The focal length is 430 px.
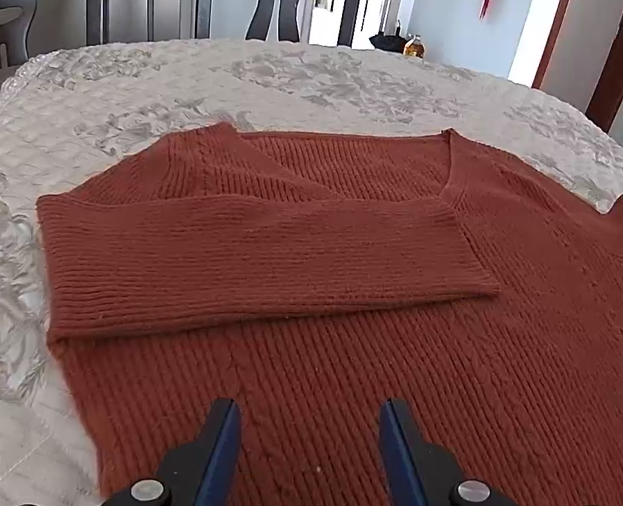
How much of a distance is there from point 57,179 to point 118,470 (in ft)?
0.70

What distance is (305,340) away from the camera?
6.66 inches

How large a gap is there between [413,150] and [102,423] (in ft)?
0.93

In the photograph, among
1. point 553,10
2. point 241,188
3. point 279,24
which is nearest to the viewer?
point 241,188

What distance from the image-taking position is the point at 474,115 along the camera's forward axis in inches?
17.12

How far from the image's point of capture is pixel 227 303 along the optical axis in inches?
6.87

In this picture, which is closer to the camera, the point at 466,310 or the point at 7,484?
the point at 7,484

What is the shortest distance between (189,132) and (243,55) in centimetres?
24.9

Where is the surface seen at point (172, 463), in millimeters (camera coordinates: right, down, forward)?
(-31, 46, 83)

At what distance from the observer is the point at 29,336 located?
0.520 ft

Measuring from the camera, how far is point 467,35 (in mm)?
2447

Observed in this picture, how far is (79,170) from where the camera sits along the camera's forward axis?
0.26 metres

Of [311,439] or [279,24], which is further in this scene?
[279,24]

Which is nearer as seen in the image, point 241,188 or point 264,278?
point 264,278

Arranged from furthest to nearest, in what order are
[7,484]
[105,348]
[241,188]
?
[241,188], [105,348], [7,484]

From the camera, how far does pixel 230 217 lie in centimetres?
21.6

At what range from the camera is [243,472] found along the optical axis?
121 mm

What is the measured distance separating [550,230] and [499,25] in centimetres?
248.7

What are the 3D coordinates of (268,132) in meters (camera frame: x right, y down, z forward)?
(-0.032, -0.092, 0.313)

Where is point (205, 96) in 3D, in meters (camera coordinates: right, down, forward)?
(-0.097, -0.146, 0.368)

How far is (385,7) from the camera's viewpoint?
3233 mm

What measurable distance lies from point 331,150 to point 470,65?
2.67 meters

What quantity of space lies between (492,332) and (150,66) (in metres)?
0.44
